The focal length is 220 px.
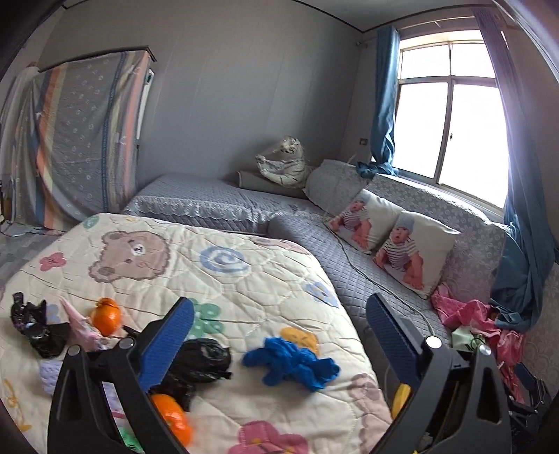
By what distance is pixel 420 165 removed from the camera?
1522 millimetres

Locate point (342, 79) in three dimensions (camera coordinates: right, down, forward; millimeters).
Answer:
(783, -1957, 2046)

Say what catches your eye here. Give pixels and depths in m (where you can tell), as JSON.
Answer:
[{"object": "cartoon quilt", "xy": [217, 279], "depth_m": 0.406}, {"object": "blue plastic bag", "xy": [290, 361], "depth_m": 0.231}, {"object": "grey quilted sofa", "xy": [367, 279], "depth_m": 0.831}, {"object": "black bag", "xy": [204, 360], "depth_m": 0.201}, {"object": "plush tiger", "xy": [287, 161], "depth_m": 2.063}, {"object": "striped cloth", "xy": [80, 140]}]

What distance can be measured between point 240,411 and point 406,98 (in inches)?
99.15

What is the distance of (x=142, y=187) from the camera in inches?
74.70

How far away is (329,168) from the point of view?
2.038m

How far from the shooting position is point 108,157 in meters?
1.236

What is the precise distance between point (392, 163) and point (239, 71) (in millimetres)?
1794

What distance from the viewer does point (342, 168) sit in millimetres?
1894

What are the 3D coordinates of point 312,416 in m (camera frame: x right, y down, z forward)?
(0.037, 0.205, 0.181)

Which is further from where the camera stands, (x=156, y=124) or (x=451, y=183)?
(x=156, y=124)

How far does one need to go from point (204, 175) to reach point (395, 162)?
1924 mm

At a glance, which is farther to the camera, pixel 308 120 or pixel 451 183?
pixel 308 120

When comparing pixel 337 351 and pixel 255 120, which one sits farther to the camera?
pixel 255 120

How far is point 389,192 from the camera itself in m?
1.337

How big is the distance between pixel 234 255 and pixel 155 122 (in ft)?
6.664

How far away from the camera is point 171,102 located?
1.634 m

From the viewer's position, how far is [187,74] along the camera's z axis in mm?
1556
